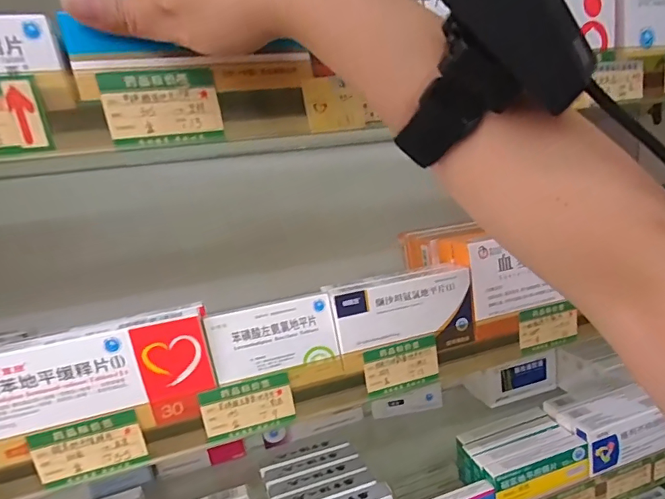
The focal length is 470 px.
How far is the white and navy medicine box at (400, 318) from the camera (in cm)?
36.8
